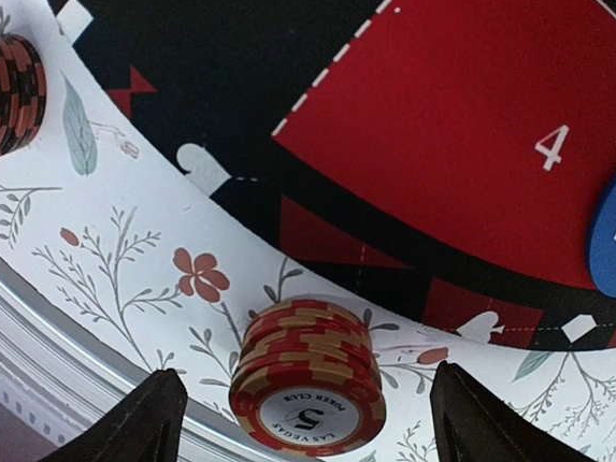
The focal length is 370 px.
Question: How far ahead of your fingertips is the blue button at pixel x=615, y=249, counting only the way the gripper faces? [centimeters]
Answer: 0.6 cm

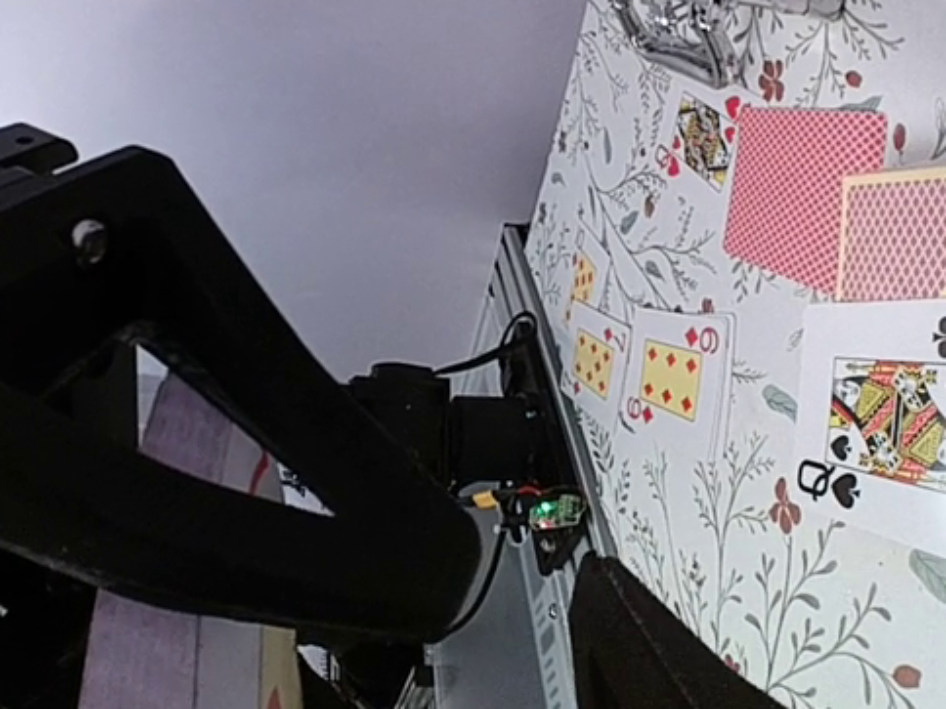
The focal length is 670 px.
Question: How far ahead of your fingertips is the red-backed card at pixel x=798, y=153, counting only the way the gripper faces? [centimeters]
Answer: 14.5 cm

